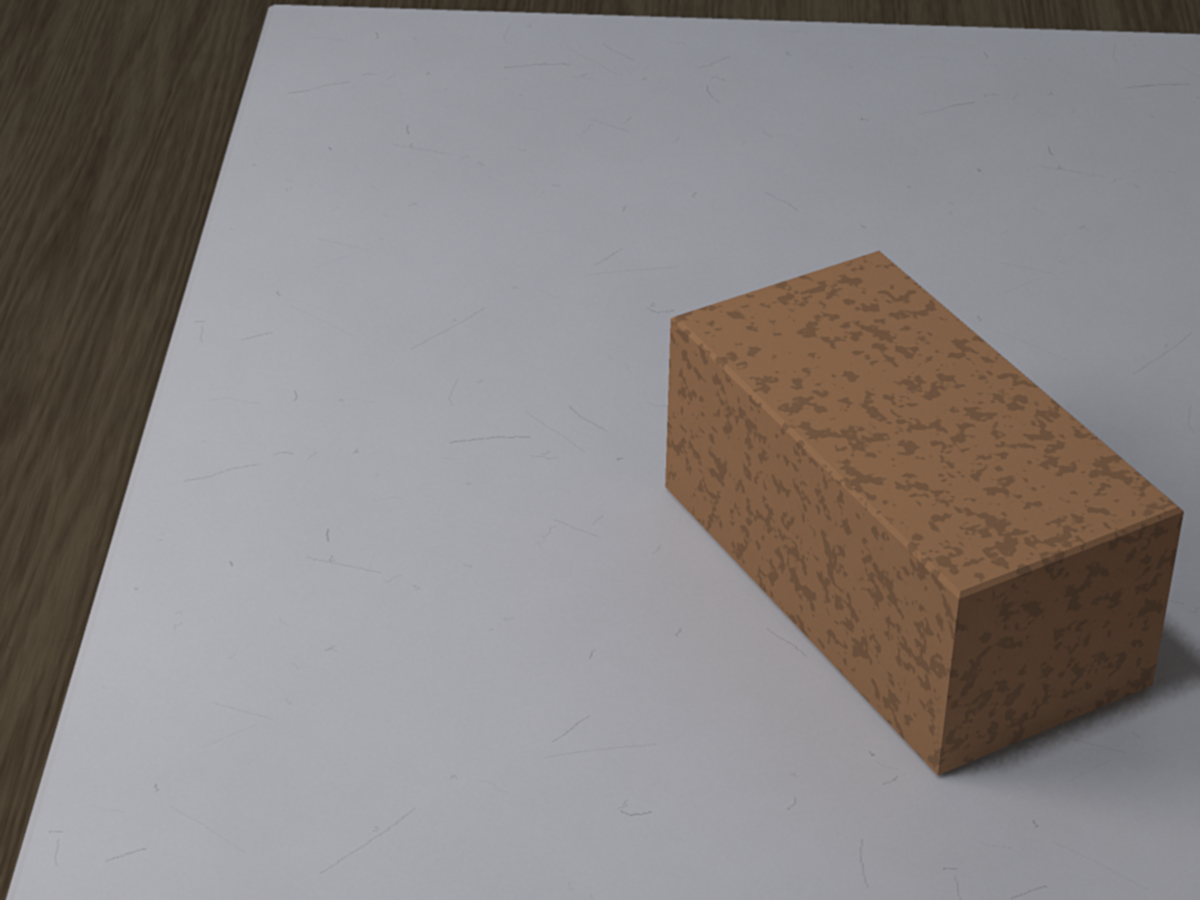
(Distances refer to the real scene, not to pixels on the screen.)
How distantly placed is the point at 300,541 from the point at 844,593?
11.2cm

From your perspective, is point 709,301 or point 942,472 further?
point 709,301

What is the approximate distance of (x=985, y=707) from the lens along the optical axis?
0.487 metres

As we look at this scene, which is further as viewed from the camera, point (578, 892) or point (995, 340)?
point (995, 340)

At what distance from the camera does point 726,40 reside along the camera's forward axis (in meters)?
0.703

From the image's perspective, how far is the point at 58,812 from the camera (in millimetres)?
482

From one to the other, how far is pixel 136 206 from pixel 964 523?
1.737m

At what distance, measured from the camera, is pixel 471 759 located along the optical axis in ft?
1.620

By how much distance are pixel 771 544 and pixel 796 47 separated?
21.7 centimetres

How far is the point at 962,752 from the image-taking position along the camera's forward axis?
0.491 meters

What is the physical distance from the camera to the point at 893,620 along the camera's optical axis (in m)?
0.488

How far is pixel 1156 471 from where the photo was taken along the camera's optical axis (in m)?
0.563

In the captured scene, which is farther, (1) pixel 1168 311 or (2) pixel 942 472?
(1) pixel 1168 311

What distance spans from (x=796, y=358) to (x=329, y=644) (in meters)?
0.103

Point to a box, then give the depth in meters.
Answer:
(918,507), 0.484 meters

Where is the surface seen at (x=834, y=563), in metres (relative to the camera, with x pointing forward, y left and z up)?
(0.501, -0.043, -0.021)

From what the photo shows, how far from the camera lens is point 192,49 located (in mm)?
2348

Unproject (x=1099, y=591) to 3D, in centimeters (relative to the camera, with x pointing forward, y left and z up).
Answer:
(48.5, -8.8, -2.5)
